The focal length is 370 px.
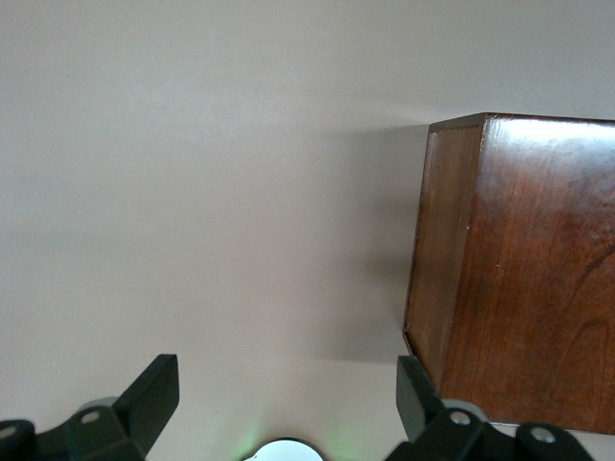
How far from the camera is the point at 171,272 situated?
25.07 inches

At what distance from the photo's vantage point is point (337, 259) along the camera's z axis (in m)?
0.616

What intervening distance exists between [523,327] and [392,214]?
25.5cm

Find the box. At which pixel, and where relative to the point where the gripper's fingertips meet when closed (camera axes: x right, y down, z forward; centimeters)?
[508, 279], offset (21.9, -1.5, 22.5)

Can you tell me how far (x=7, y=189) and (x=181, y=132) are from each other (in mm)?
318

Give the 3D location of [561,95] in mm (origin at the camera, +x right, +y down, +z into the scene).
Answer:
(369, -205, 543)

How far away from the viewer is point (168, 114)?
57.9 cm

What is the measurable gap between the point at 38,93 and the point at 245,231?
0.388 metres

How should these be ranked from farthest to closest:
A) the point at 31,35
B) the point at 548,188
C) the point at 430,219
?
the point at 31,35 > the point at 430,219 > the point at 548,188

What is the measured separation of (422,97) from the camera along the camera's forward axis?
0.553m

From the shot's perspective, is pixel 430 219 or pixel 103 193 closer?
pixel 430 219

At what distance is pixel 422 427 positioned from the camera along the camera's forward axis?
0.118 meters

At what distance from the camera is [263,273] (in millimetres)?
628

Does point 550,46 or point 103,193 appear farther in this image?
point 103,193

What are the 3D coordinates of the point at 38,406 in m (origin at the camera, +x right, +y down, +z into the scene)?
(-0.523, 0.332, 0.712)

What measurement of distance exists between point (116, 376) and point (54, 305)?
0.562 feet

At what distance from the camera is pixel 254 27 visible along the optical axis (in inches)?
21.44

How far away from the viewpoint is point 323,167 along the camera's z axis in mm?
584
